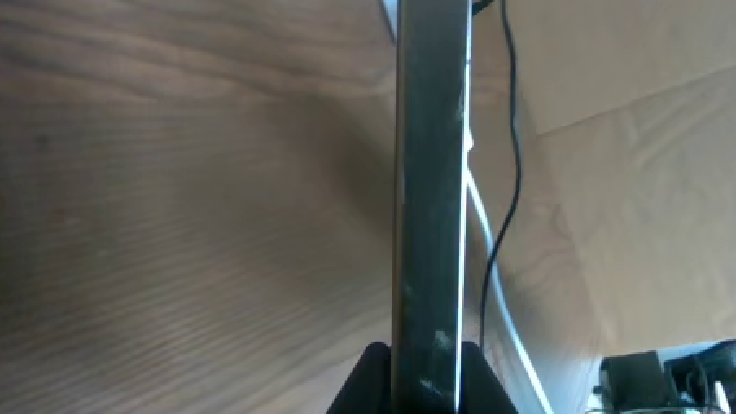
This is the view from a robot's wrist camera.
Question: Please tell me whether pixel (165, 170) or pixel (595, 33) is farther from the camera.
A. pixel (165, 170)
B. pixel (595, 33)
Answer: B

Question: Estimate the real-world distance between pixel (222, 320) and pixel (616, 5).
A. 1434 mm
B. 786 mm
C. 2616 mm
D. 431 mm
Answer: B

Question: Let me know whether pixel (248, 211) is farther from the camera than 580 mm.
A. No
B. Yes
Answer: A

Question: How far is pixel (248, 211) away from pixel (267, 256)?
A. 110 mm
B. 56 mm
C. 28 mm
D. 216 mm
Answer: C

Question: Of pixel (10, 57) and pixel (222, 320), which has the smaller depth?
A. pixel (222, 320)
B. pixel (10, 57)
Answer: B

